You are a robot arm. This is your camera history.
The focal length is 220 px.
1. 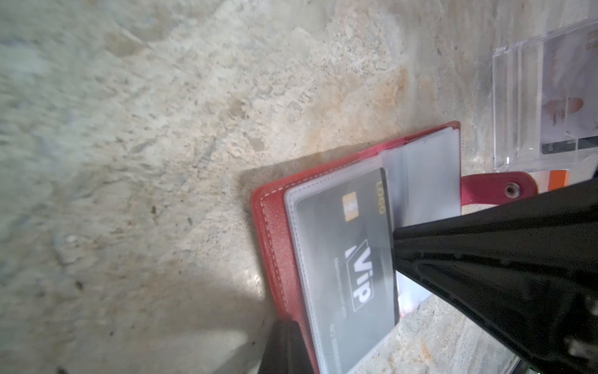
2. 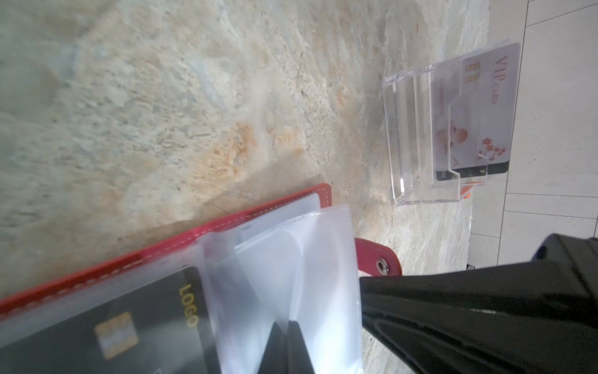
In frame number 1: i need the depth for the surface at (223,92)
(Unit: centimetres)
7.7

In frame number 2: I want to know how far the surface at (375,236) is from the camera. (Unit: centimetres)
19.8

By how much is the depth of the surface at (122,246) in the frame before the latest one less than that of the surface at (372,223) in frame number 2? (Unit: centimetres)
13.3

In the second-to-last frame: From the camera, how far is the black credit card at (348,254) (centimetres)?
10.0

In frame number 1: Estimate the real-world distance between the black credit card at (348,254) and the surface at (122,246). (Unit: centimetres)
8.4

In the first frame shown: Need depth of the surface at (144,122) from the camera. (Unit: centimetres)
6.3

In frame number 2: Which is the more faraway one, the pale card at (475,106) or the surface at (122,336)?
pale card at (475,106)

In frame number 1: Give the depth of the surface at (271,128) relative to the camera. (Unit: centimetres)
8.8

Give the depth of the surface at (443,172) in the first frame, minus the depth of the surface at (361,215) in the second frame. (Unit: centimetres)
-3.0

